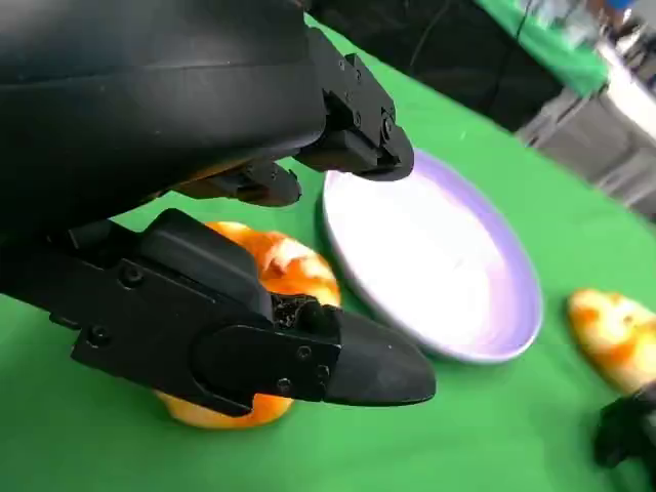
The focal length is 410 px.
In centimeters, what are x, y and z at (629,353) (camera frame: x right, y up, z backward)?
(23.8, -8.5, -32.1)

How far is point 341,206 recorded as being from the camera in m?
0.292

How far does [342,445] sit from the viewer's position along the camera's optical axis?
0.193 metres

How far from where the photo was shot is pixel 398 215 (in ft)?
1.067

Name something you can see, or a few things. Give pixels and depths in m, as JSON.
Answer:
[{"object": "plate", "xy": [429, 257], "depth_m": 0.314}, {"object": "bread", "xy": [287, 268], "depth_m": 0.193}]

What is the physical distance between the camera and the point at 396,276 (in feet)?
0.924

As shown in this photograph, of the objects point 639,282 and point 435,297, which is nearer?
point 435,297

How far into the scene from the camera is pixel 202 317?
8.3 cm

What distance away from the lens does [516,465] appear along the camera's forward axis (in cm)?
23.7

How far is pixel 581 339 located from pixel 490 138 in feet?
1.008

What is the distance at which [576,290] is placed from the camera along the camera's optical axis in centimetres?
40.8

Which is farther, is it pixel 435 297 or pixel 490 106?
pixel 490 106

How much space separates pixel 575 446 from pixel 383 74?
43.1 centimetres

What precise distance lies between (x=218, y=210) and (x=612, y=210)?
0.648 metres

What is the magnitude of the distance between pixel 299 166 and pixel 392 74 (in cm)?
28.0

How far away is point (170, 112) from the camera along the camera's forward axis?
6.0 centimetres

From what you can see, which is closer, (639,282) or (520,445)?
(520,445)

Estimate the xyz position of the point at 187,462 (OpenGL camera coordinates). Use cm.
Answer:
(-5.7, -8.5, -15.7)
